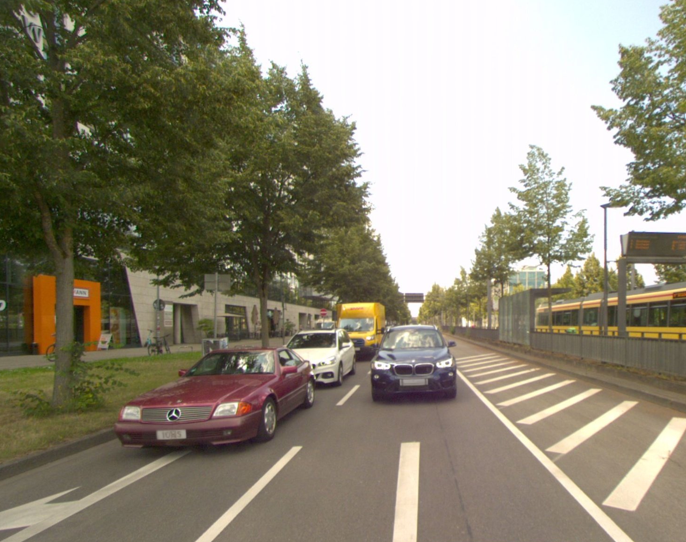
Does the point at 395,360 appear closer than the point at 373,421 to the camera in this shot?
No

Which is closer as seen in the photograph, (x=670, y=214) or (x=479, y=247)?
(x=670, y=214)

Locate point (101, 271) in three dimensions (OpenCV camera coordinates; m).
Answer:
(-5.29, 0.12, 11.27)

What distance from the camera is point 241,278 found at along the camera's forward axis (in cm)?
2054

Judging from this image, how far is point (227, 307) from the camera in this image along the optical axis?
46889 millimetres

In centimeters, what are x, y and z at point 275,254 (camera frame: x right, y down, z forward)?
(-243, -57, 1803)

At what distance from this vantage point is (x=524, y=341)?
18421 mm

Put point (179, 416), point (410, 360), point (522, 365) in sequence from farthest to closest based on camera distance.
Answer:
point (522, 365)
point (410, 360)
point (179, 416)

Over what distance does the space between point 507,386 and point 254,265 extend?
36.9 feet

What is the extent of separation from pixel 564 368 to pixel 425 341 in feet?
18.6

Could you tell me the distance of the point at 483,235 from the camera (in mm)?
26906

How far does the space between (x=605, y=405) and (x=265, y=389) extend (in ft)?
21.0

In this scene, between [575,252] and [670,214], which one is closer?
[670,214]

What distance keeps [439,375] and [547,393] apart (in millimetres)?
3033

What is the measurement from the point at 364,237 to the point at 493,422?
3114 cm

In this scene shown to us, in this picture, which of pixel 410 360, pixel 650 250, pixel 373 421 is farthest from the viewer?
pixel 650 250

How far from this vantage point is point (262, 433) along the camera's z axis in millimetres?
5990

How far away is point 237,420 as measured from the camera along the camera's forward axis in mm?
5620

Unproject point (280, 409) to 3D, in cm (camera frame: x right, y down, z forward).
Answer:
(-90, 211, 661)

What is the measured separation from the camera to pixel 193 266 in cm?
1735

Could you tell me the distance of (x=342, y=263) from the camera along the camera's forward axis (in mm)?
35255

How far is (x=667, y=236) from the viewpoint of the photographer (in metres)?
9.34

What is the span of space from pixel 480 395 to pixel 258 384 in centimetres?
524
